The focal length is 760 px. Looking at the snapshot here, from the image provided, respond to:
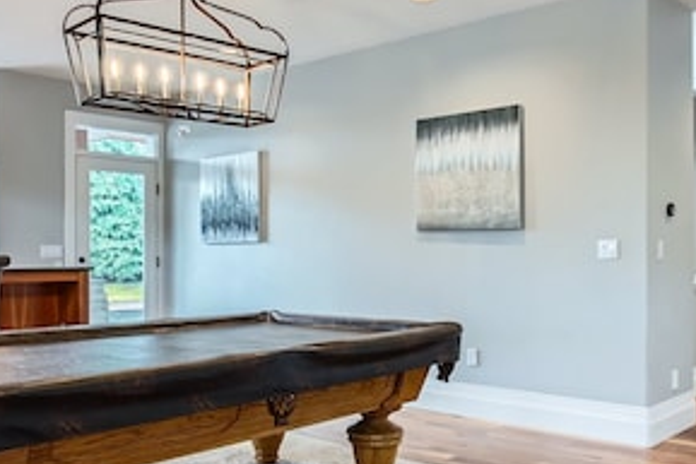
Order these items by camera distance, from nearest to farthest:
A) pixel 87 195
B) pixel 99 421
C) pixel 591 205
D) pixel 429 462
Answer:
1. pixel 99 421
2. pixel 429 462
3. pixel 591 205
4. pixel 87 195

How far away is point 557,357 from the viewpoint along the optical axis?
4740mm

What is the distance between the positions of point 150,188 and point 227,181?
1.03 metres

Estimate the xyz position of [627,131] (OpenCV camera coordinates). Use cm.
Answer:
(160, -58, 453)

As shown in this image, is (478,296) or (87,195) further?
(87,195)

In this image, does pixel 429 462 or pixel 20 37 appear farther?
pixel 20 37

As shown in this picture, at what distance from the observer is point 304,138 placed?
620 centimetres

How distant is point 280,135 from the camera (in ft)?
20.9

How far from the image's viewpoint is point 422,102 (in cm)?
546

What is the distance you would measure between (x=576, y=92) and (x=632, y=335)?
1.48 meters

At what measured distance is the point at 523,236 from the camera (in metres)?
4.93

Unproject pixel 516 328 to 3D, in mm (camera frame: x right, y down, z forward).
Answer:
(1066, 621, 4923)

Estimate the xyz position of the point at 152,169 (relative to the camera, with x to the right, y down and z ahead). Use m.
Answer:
(-1.92, -0.61, 7.31)

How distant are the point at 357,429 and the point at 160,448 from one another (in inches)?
48.1

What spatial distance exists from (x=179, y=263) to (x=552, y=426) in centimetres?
394

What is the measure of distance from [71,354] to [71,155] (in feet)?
14.5

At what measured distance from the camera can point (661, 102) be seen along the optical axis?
460 centimetres

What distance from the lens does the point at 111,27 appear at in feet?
16.3

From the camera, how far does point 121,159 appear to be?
280 inches

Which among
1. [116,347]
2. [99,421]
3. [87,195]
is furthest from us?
[87,195]

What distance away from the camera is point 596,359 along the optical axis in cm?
458

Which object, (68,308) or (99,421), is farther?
(68,308)

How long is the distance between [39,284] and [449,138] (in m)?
2.98
